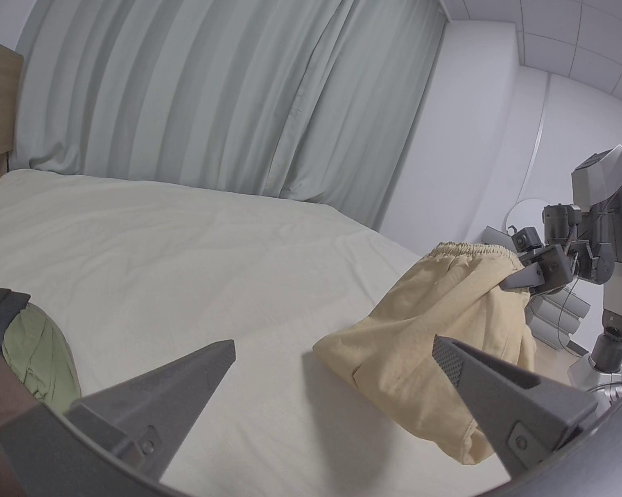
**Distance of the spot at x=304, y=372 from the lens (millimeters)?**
285 mm.

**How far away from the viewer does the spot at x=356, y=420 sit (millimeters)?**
228 mm.

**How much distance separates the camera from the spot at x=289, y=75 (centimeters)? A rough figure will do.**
101 cm.

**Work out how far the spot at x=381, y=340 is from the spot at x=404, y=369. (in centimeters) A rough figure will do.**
5 cm.

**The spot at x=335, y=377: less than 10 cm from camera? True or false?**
False.

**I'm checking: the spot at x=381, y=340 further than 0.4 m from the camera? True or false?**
False.

